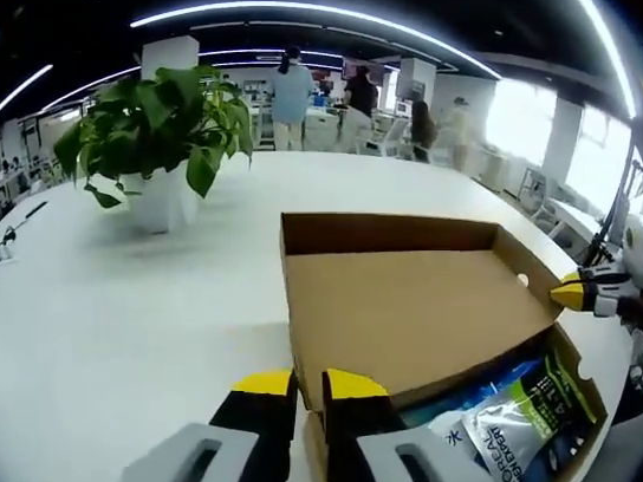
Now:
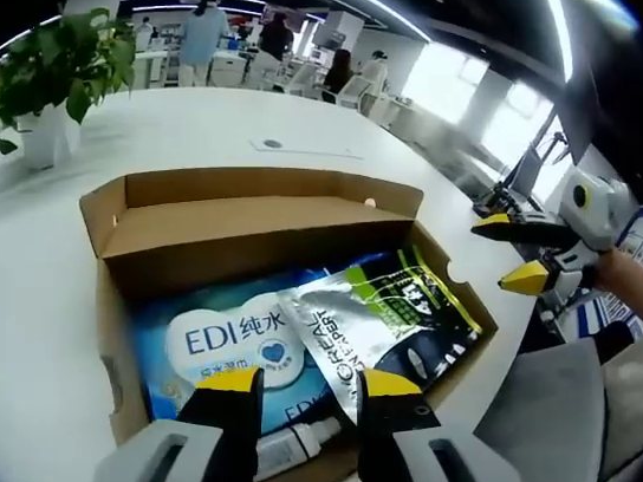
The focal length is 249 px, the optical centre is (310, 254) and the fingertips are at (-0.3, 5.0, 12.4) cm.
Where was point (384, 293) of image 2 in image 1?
[535, 401]
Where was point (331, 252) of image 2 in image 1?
[498, 366]
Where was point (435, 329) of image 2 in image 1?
[567, 427]
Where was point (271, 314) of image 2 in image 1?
[451, 433]
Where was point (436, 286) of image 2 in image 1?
[569, 385]
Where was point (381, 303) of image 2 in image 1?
[533, 411]
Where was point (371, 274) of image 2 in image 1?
[526, 385]
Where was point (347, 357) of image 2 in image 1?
[509, 464]
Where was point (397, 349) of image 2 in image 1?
[542, 451]
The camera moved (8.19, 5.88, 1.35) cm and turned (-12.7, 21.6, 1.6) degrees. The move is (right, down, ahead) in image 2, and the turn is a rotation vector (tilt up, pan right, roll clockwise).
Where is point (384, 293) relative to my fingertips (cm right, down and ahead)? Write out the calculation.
Match in image 1: (535, 401)
Lens distortion: too large to triangulate
Depth by eye ≈ 20.4 cm
Right of the camera ≈ 6.3 cm
Down from the camera ≈ 3.3 cm
From the fingertips = (right, down, depth) - fingertips = (6.3, 3.3, 20.4) - (-0.3, 5.0, 12.4) = (6.6, -1.7, 8.0) cm
Between the fingers? no
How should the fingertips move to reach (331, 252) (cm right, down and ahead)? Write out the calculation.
Match in image 1: (498, 366)
Lens distortion: too large to triangulate
Depth by eye ≈ 22.3 cm
Right of the camera = (x - centre x) × depth / focal length = (331 - 310) × 22.3 / 249 = 1.9 cm
Down from the camera = (y - centre y) × depth / focal length = (252 - 254) × 22.3 / 249 = -0.2 cm
From the fingertips = (right, down, depth) - fingertips = (1.9, -0.2, 22.3) - (-0.3, 5.0, 12.4) = (2.2, -5.2, 9.9) cm
Between the fingers? no
